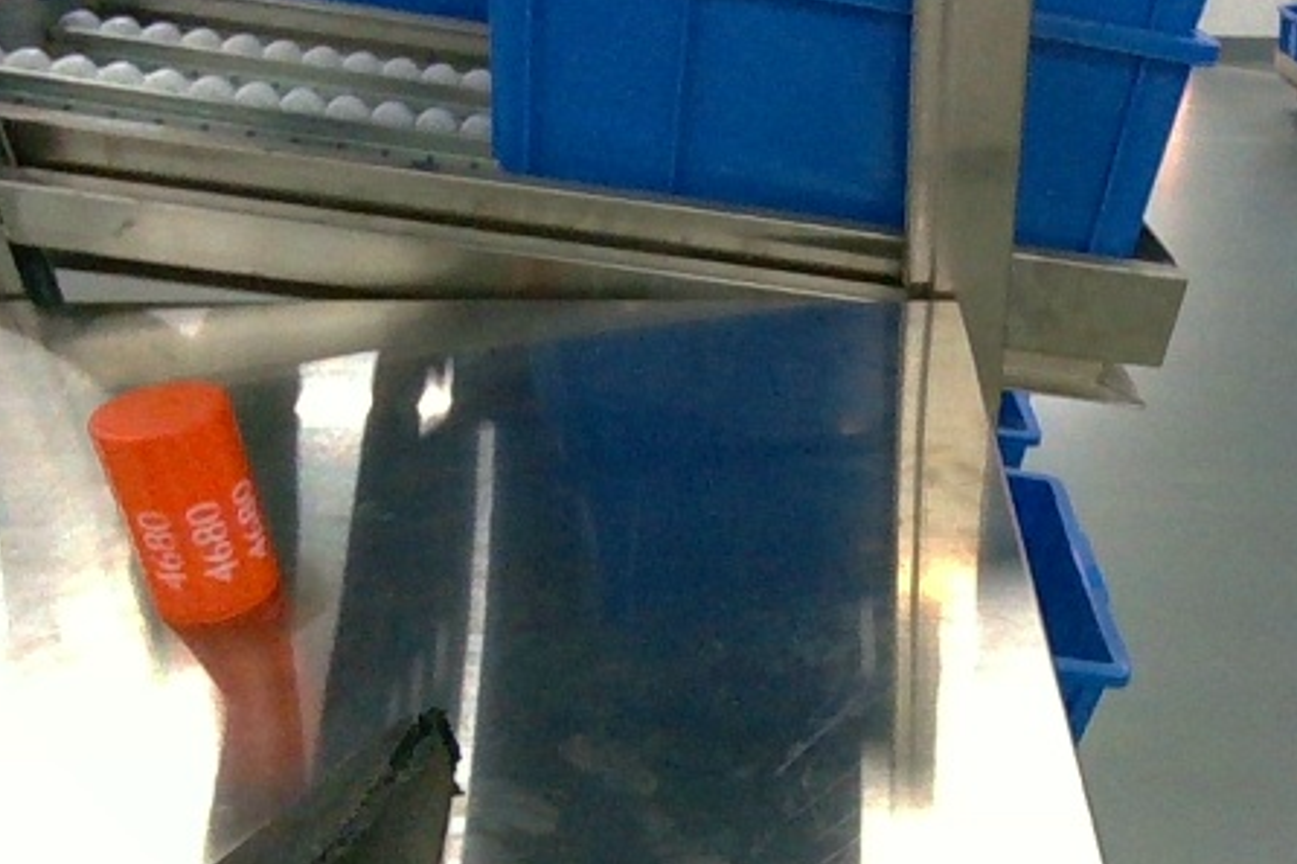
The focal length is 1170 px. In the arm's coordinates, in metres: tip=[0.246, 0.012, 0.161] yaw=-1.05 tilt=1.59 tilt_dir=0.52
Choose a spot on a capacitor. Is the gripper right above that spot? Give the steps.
Capacitor: pixel (187, 507)
Where the gripper would land: below the image
Error right in the image ≈ -0.239 m
Error up in the image ≈ 0.286 m
Image right, in the arm's axes = (cos(yaw), sin(yaw)) = (cos(-1.05), sin(-1.05)) = (0.498, -0.867)
Image up, in the arm's axes = (-sin(yaw), cos(yaw)) = (0.867, 0.498)
Move = error right × image right + error up × image up = -0.239 × (0.498, -0.867) + 0.286 × (0.867, 0.498) = (0.129, 0.350) m
New position = tip + move = (0.246, 0.012) + (0.129, 0.350) = (0.375, 0.362) m
Distance to move = √(0.129² + 0.350²) = 0.373 m
Lined up (within 0.02 m)? 0.373 ≥ 0.02, so no
